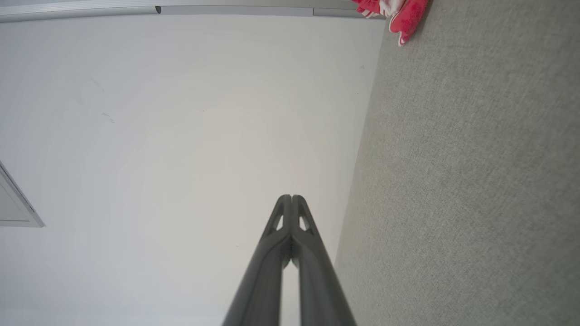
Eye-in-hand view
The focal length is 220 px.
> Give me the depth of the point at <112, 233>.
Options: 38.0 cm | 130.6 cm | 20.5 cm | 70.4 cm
70.4 cm
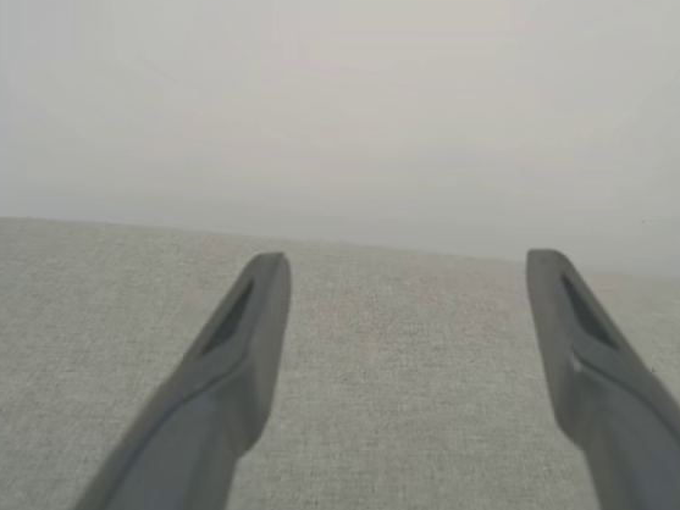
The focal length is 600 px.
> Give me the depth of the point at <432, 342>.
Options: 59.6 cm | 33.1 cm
33.1 cm
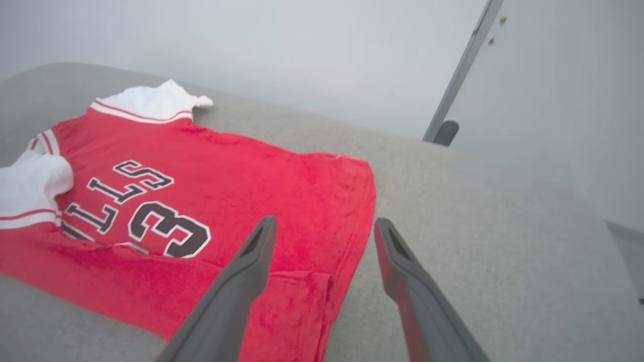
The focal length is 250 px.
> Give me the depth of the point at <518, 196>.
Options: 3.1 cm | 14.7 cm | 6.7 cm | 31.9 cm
31.9 cm
